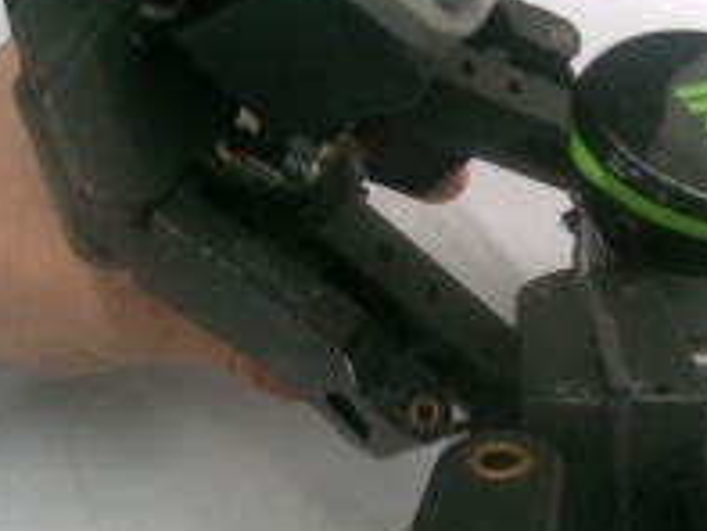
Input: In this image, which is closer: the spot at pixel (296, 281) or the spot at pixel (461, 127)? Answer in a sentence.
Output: It's the spot at pixel (296, 281).
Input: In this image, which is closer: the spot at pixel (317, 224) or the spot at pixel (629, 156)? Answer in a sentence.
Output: It's the spot at pixel (629, 156).
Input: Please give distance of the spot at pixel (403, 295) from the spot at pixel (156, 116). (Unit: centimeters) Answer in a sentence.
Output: My estimate is 4.3 centimeters.
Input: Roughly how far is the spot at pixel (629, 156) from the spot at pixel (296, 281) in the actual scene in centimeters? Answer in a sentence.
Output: That's roughly 5.0 centimeters.
